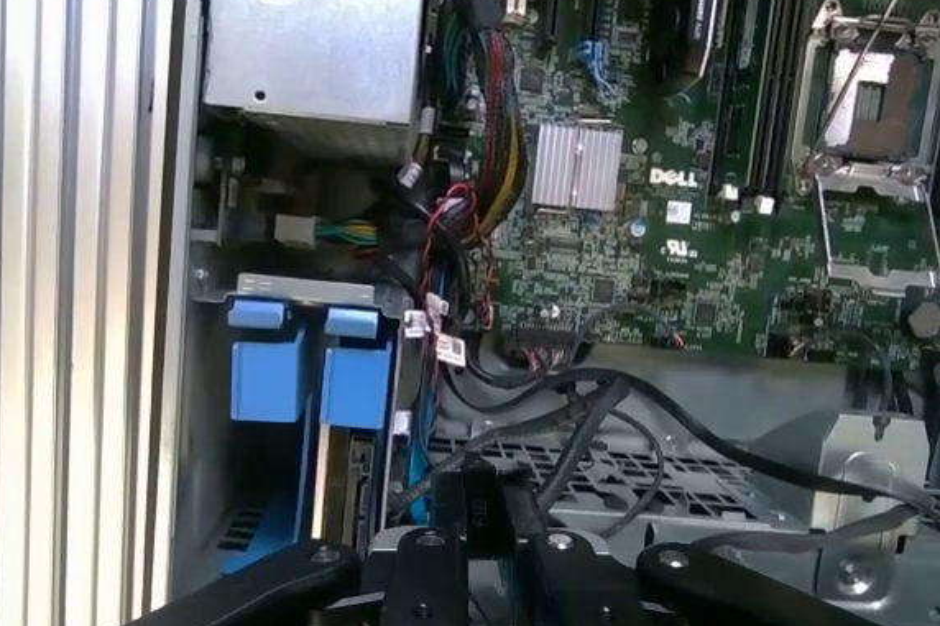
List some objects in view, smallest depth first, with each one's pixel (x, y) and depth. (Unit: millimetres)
black cable: [760, 541]; 249 mm
colorful wire bundle: [357, 232]; 283 mm
black cable: [390, 268]; 288 mm
silver heatsink: [577, 165]; 337 mm
black cable: [510, 380]; 347 mm
black cable: [516, 400]; 359 mm
black cable: [549, 421]; 362 mm
black cable: [903, 400]; 368 mm

